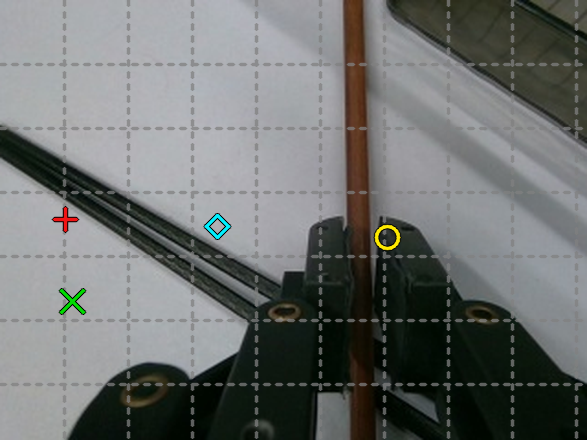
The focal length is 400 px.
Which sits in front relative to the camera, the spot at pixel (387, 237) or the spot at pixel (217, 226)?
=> The spot at pixel (387, 237) and the spot at pixel (217, 226) differ in depth, and the closer of them is the spot at pixel (387, 237).
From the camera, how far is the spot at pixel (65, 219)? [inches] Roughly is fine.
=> The camera sees the spot at pixel (65, 219) at a depth of 5 inches.
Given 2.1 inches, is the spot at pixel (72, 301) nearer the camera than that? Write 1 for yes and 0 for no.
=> 0
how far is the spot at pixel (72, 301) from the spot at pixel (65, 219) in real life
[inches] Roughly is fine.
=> In the real scene, the spot at pixel (65, 219) and the spot at pixel (72, 301) are separated by 1 inch, point to point.
